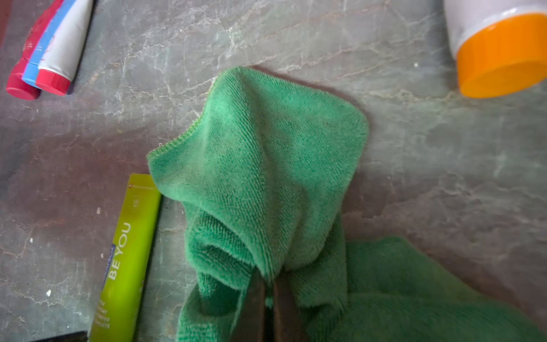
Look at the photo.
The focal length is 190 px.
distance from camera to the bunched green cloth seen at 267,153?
Roughly 11.7 centimeters
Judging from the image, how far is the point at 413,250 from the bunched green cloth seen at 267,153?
Roughly 9.0 centimeters
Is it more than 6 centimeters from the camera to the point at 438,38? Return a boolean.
True
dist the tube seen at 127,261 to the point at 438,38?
Roughly 25.8 centimeters
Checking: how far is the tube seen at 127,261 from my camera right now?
Roughly 15.5 centimeters
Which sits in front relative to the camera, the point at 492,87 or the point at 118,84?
The point at 492,87
